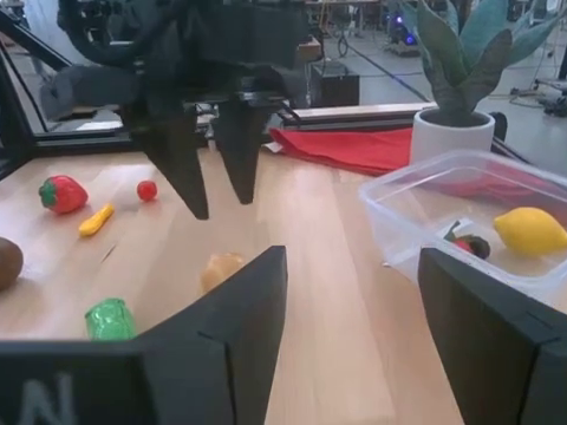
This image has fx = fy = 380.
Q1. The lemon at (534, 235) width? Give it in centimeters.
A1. 5.0 cm

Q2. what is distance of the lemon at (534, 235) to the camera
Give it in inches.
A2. 13.2 in

